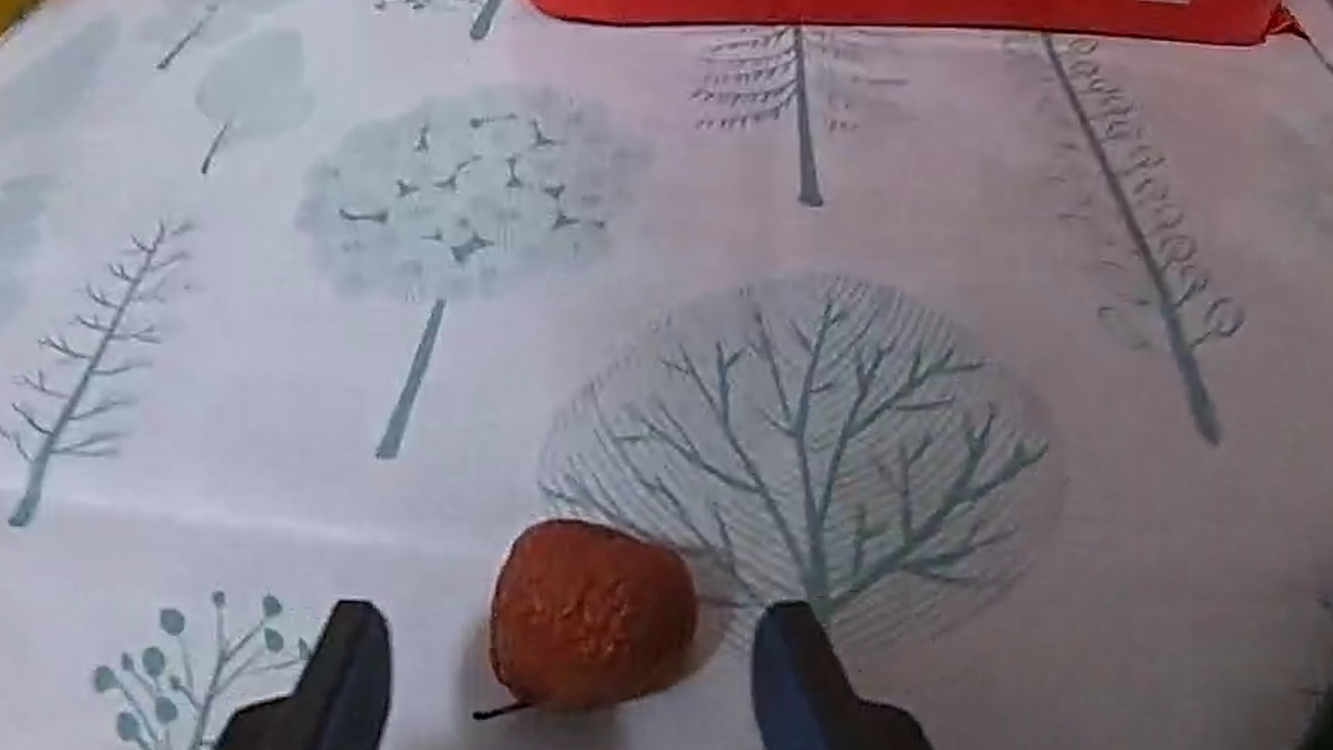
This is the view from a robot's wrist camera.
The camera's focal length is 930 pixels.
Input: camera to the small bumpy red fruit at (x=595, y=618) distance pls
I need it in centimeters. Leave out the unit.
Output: 12.6
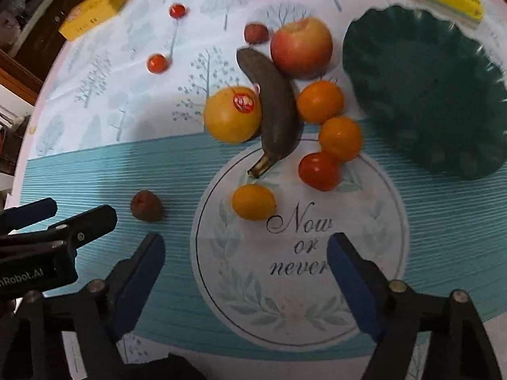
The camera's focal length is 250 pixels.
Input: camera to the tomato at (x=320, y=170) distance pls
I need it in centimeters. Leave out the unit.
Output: 19.5
